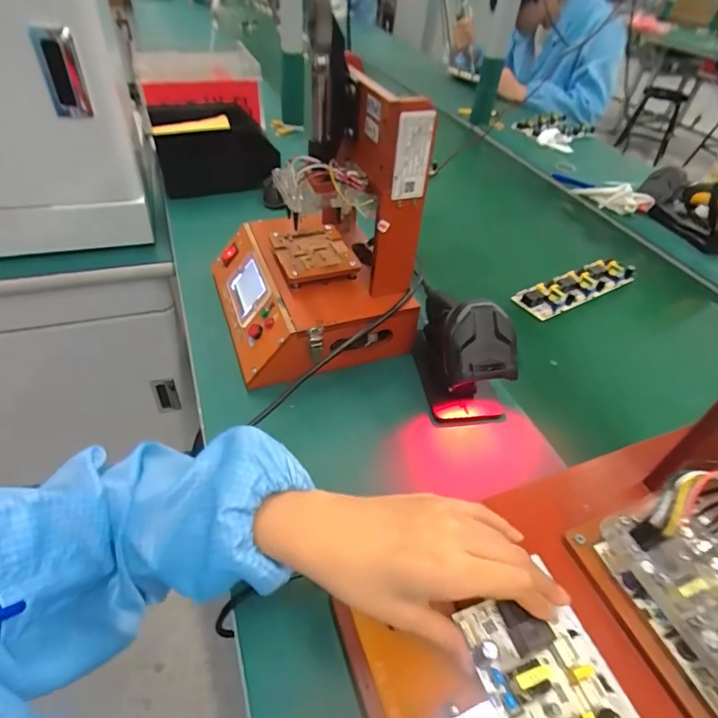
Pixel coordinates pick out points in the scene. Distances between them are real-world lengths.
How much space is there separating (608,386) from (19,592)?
0.703 metres

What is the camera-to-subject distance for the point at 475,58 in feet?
5.463

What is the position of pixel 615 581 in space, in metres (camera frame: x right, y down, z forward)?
(0.168, 0.146, 0.297)

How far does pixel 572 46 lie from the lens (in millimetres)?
1535

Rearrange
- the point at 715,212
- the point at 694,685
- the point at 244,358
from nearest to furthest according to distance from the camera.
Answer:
the point at 694,685
the point at 244,358
the point at 715,212

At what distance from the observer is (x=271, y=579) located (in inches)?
11.22

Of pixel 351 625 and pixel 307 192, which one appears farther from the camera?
pixel 307 192

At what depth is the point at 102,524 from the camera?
1.052ft

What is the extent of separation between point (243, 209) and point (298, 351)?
0.476 meters

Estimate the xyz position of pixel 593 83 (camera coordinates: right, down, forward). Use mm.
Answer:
(753, -885, 1463)

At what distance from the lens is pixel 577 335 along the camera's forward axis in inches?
26.43

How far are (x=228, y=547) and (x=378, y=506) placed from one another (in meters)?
0.094

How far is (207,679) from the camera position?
93.7 cm

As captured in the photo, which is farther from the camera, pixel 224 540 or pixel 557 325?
pixel 557 325

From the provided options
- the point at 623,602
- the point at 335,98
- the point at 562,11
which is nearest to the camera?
the point at 623,602

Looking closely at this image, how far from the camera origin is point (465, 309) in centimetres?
45.5

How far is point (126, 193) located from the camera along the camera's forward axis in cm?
75.2

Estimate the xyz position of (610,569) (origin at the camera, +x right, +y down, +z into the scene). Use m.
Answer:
(0.167, 0.139, 0.301)

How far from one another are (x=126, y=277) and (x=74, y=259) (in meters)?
0.081

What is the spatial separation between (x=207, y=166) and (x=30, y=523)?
0.695 metres

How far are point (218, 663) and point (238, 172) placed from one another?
3.234ft

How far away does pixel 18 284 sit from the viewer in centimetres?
75.1

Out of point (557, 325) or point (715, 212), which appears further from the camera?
point (715, 212)
